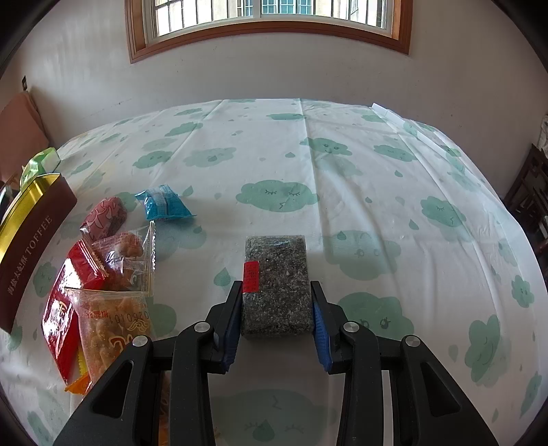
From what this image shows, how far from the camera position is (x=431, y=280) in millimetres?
131

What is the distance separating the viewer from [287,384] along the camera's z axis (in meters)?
0.094

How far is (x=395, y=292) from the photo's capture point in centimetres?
12.8

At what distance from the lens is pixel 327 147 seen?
255 millimetres

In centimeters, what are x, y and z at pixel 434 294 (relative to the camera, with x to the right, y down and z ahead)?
(12.3, 4.7, 12.3)

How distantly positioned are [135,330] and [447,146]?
21.90 inches

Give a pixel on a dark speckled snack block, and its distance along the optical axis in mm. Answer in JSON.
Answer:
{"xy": [276, 285], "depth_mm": 106}

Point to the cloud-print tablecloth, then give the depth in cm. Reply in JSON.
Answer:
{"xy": [343, 165], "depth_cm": 22.7}

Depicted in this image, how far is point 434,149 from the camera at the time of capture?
0.267 meters

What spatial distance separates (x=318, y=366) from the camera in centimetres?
10.1

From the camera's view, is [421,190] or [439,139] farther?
[439,139]

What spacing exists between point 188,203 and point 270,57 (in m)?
1.030

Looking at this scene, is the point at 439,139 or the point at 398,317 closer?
the point at 398,317

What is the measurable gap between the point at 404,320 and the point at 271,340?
9.0 cm

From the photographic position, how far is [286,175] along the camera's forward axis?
21.2cm

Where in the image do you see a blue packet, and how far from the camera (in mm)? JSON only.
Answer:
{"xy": [164, 206], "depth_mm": 153}

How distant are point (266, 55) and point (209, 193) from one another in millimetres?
1017

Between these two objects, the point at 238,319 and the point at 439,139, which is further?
the point at 439,139

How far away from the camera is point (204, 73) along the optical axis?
0.850m

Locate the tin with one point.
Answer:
[31, 247]

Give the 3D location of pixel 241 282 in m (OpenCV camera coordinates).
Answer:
(-0.018, 0.028, 0.114)
